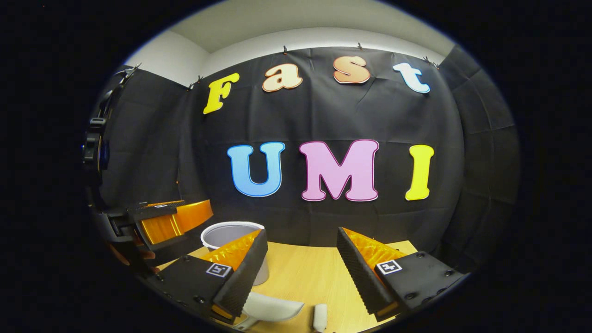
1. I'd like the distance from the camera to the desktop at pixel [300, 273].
43.4 cm
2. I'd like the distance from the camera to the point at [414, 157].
53.7 cm
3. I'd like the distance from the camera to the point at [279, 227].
73.2 cm
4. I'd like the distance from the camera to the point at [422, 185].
52.9 cm
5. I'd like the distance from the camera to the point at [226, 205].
80.7 cm
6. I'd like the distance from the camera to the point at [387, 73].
53.8 cm
